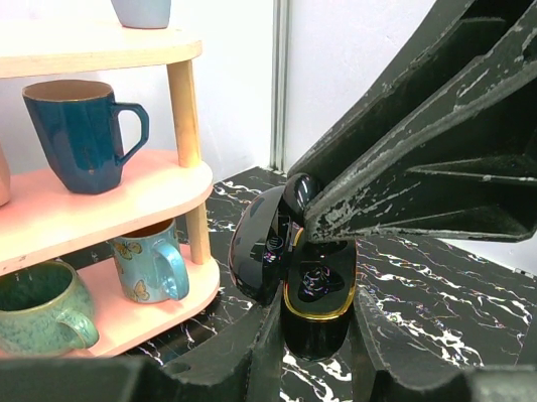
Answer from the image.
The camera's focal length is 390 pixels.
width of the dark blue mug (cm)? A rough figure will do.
Somewhere near 11 centimetres.

